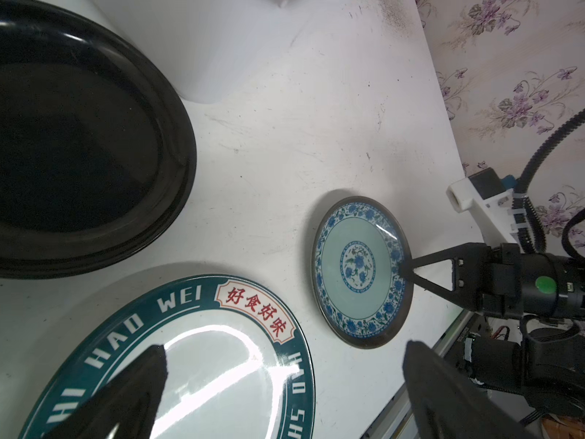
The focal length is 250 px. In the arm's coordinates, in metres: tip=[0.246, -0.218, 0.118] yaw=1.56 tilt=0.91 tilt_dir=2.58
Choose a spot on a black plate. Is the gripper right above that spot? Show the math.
Black plate: at (69, 153)
Where the gripper would land: (203, 327)
Error right in the picture ~ -0.091 m
Error up in the picture ~ 0.100 m
Picture right, in the arm's axes = (cos(yaw), sin(yaw)) = (cos(1.56), sin(1.56)) = (0.011, 1.000)
Picture up, in the arm's axes = (-sin(yaw), cos(yaw)) = (-1.000, 0.011)
Move = error right * picture right + error up * picture up = -0.091 * (0.011, 1.000) + 0.100 * (-1.000, 0.011) = (-0.101, -0.090) m
Goal = tip + move = (0.246, -0.218) + (-0.101, -0.090) = (0.145, -0.308) m
Length of the move = sqrt((-0.101)**2 + (-0.090)**2) = 0.135 m
Lined up (within 0.02 m)? 0.135 >= 0.02, so no
